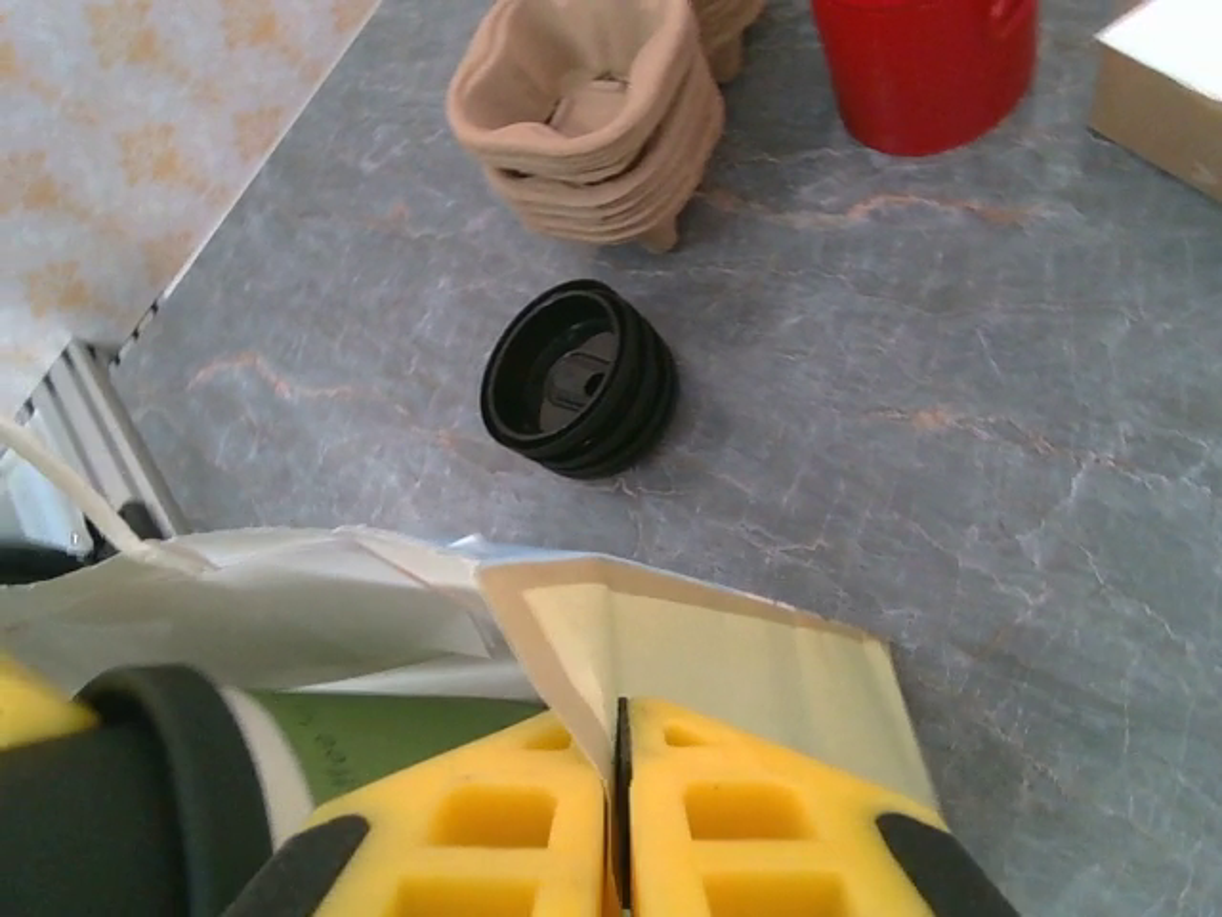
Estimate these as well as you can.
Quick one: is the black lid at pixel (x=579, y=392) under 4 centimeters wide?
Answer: Nope.
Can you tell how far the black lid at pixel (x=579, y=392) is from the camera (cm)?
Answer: 35.4 centimeters.
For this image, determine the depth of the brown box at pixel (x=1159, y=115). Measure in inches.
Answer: 11.1 inches.
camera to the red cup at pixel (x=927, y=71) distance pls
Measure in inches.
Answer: 12.1 inches.
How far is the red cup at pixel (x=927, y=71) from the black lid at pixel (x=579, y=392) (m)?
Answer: 0.201 meters.
